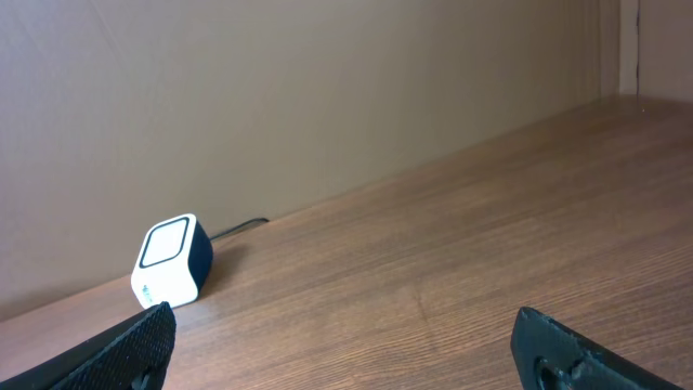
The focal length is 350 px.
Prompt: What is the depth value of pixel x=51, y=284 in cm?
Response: 64.8

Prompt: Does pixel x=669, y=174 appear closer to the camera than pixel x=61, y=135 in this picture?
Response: Yep

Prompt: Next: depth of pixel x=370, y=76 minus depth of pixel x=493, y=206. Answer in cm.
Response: 11.6

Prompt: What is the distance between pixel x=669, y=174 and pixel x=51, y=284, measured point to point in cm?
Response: 96.2

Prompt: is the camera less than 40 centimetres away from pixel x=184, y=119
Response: Nope

